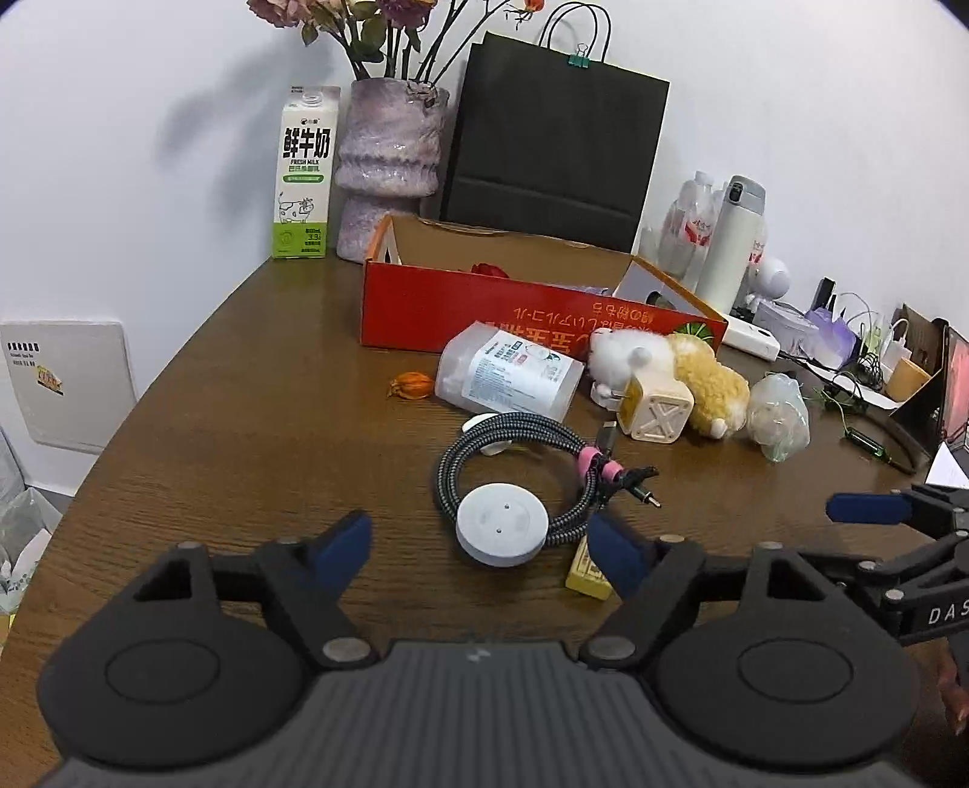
Operator: Where would the white round charger puck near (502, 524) be in the camera's coordinate system (x right, y up, z backward)? Give x, y, z in cm.
Robot: [1.0, -5.2, -19.6]
